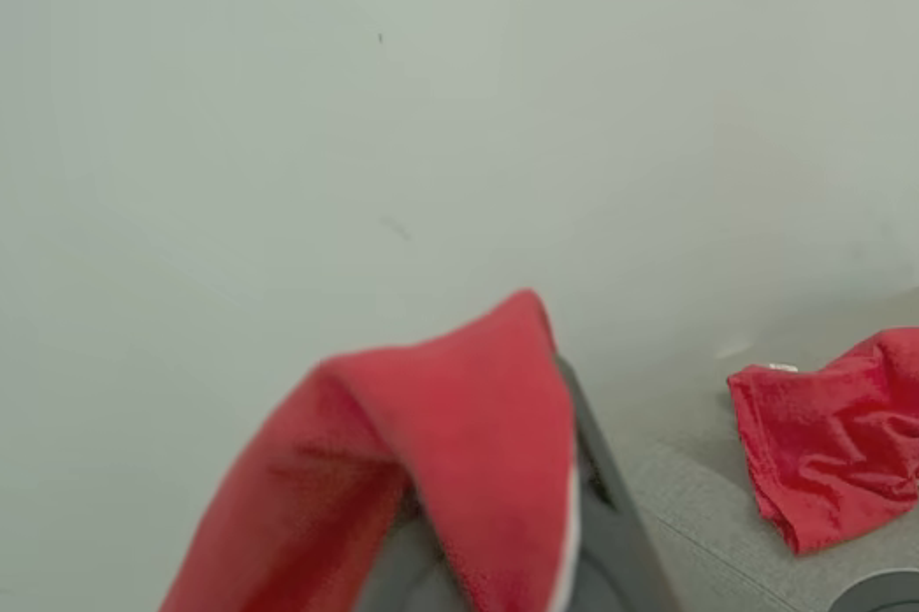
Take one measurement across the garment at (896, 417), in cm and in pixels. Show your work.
True span ≈ 11.6 cm
Opposite edges: (875, 335), (917, 499)
Apparent span = sqrt((917 - 875)^2 + (499 - 335)^2) = 169 px
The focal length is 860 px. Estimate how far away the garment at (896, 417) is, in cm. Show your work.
Distance from the camera = focal length * true span / apparent span = 860 * 11.6 / 169 = 59.0 cm
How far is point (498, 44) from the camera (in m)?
0.769
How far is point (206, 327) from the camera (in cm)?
68.1
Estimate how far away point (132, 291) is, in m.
0.633
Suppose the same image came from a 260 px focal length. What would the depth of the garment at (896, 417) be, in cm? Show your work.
Distance from the camera = focal length * true span / apparent span = 260 * 11.6 / 169 = 17.8 cm
